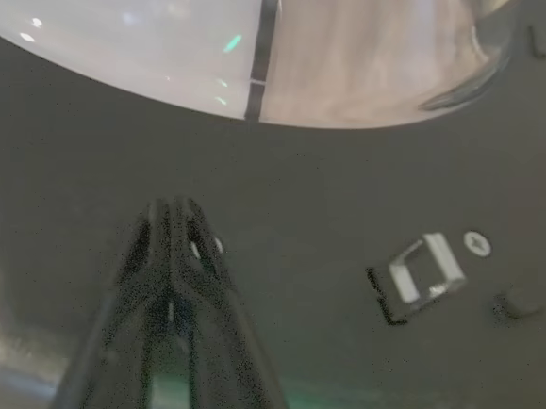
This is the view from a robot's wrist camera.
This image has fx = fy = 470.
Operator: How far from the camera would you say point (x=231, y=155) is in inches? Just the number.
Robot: 4.9
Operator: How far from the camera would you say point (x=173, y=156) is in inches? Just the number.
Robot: 4.6
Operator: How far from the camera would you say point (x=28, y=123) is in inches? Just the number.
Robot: 4.1
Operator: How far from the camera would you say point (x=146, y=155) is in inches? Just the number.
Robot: 4.4
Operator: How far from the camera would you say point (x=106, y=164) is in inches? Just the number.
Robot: 4.2
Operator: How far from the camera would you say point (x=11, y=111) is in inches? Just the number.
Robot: 4.1
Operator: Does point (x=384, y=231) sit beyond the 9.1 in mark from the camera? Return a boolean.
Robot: False
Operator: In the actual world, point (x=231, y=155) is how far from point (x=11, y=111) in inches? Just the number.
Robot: 2.3
